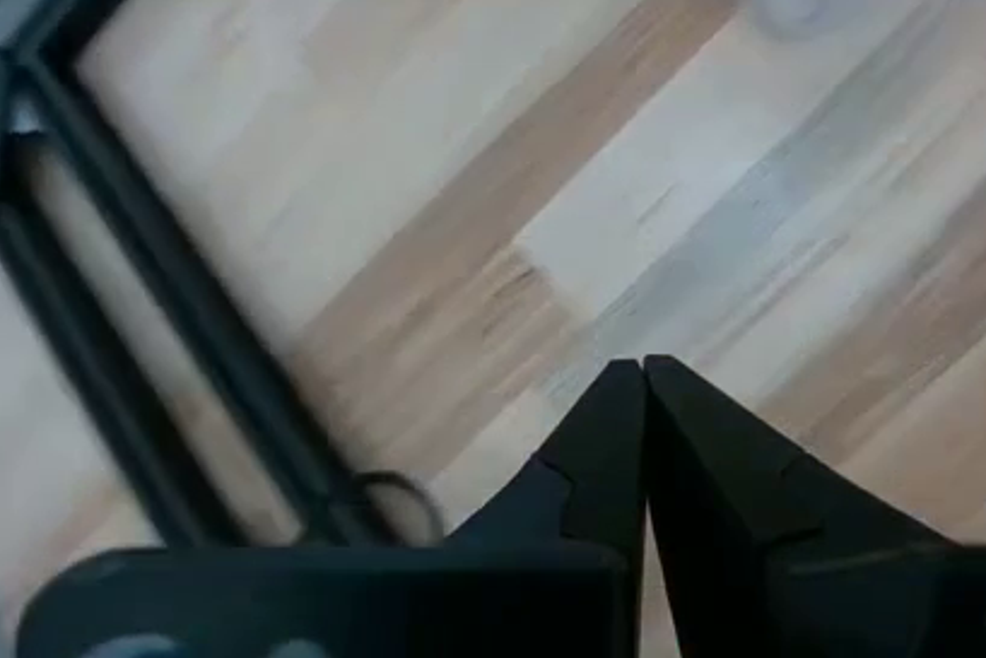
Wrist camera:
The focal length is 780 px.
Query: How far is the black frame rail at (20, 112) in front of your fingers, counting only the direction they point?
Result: roughly 25.9 cm
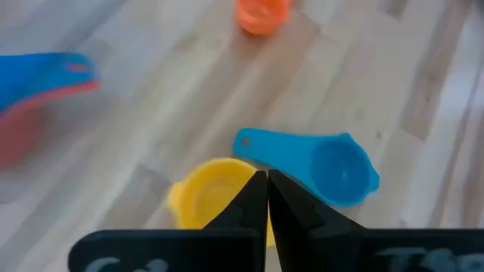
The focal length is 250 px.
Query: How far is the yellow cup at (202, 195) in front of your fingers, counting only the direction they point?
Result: roughly 10.4 cm
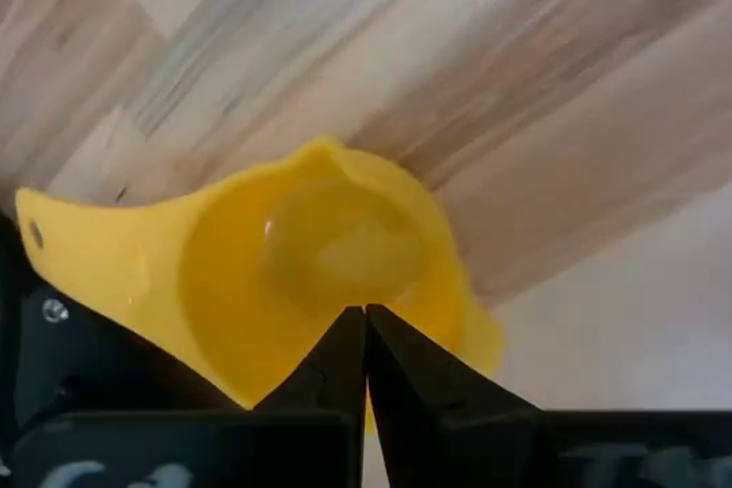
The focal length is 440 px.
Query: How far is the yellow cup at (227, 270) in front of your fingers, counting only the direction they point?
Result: roughly 3.0 cm
